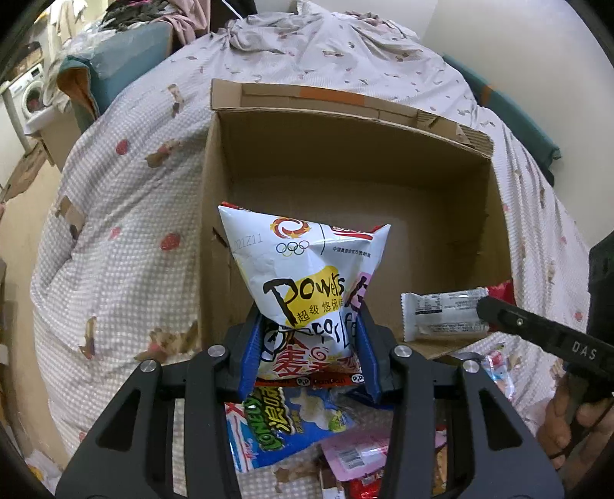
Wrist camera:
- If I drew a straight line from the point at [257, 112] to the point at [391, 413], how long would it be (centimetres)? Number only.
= 29.1
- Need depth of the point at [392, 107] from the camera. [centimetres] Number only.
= 31.4
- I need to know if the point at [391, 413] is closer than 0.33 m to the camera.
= yes
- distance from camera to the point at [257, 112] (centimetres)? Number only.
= 14.7
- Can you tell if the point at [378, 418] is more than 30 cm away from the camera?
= no
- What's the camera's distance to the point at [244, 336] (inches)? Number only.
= 3.4
